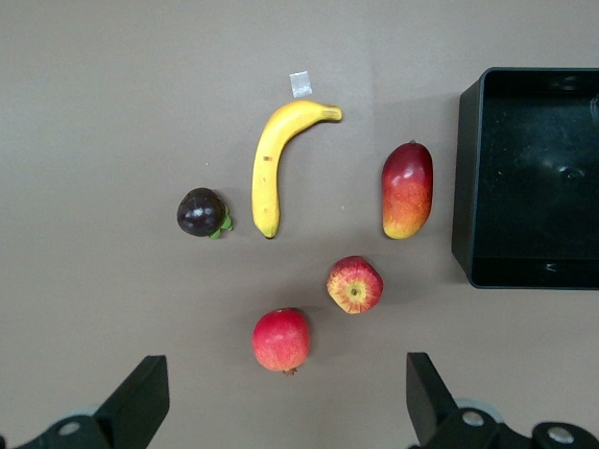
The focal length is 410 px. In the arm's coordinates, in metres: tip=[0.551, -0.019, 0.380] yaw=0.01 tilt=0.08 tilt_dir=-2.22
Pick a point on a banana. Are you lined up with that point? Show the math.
Banana: at (298, 114)
Spot straight below the gripper: (322, 212)
Error right in the image ≈ -0.026 m
Error up in the image ≈ 0.128 m
Image right, in the arm's axes = (cos(yaw), sin(yaw)) = (cos(0.01), sin(0.01)) = (1.000, 0.010)
Image up, in the arm's axes = (-sin(yaw), cos(yaw)) = (-0.010, 1.000)
Move = error right * image right + error up * image up = -0.026 * (1.000, 0.010) + 0.128 * (-0.010, 1.000) = (-0.027, 0.128) m
Goal = tip + move = (0.551, -0.019) + (-0.027, 0.128) = (0.524, 0.109) m
Length of the move = sqrt((-0.027)^2 + 0.128^2) = 0.131 m
Lined up (within 0.02 m)? 0.131 >= 0.02, so no
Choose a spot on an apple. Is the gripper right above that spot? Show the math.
Apple: at (355, 284)
Spot straight below the gripper: (322, 212)
Error right in the image ≈ 0.041 m
Error up in the image ≈ -0.081 m
Image right, in the arm's axes = (cos(yaw), sin(yaw)) = (cos(0.01), sin(0.01)) = (1.000, 0.010)
Image up, in the arm's axes = (-sin(yaw), cos(yaw)) = (-0.010, 1.000)
Move = error right * image right + error up * image up = 0.041 * (1.000, 0.010) + (-0.081) * (-0.010, 1.000) = (0.042, -0.081) m
Goal = tip + move = (0.551, -0.019) + (0.042, -0.081) = (0.593, -0.100) m
Length of the move = sqrt(0.042^2 + (-0.081)^2) = 0.091 m
Lined up (within 0.02 m)? 0.091 >= 0.02, so no
